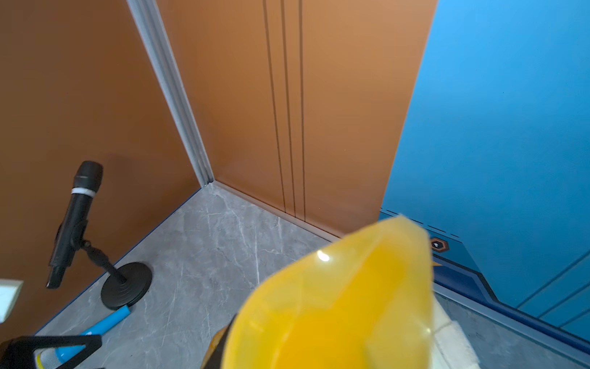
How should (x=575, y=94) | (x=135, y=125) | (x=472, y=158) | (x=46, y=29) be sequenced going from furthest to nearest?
1. (x=135, y=125)
2. (x=46, y=29)
3. (x=472, y=158)
4. (x=575, y=94)

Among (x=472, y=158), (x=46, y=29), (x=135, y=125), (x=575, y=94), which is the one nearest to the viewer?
(x=575, y=94)

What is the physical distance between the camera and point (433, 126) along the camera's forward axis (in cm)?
41.1

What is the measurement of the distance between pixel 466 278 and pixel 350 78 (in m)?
0.49

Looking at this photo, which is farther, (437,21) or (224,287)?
(224,287)

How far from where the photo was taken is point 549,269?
1.459 ft

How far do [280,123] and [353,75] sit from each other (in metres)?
0.21

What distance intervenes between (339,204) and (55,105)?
0.66 metres

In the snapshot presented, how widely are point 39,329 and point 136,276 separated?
242 millimetres

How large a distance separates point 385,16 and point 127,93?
23.93 inches

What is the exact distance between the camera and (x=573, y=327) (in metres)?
0.49

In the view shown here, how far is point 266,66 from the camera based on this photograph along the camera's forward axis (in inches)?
20.16

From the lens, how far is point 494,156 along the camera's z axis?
0.39m

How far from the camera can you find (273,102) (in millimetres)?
561

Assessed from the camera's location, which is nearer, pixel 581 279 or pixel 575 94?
pixel 575 94

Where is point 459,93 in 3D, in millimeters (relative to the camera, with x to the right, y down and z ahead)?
(247, -127, 368)

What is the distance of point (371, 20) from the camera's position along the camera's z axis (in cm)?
36.7

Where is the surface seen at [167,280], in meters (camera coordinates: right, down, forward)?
(-0.334, 0.234, 0.634)

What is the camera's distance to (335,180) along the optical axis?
1.960 feet

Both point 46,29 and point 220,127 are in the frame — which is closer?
point 46,29

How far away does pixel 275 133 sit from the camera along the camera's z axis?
0.62 m

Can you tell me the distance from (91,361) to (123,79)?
1.960 feet

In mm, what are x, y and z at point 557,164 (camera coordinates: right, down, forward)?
(382, -27, 356)
